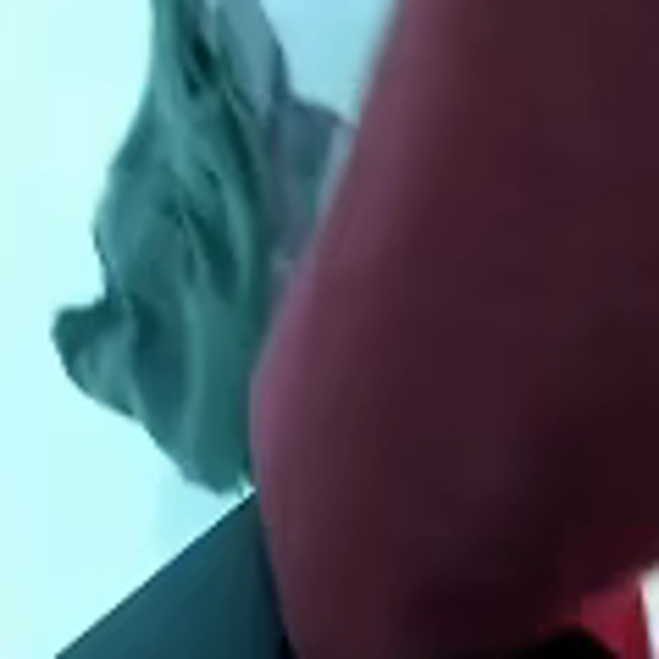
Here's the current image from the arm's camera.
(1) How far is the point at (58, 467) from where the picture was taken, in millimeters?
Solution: The point at (58, 467) sits about 887 mm away.
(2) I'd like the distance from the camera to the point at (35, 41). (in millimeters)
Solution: The depth is 808 mm.
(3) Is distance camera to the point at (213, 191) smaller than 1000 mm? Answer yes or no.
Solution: yes
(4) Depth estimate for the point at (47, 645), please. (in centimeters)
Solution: It's about 92.5 cm away.
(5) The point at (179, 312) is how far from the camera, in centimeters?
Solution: It's roughly 72.7 cm from the lens.
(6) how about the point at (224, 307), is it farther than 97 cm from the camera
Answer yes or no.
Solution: no
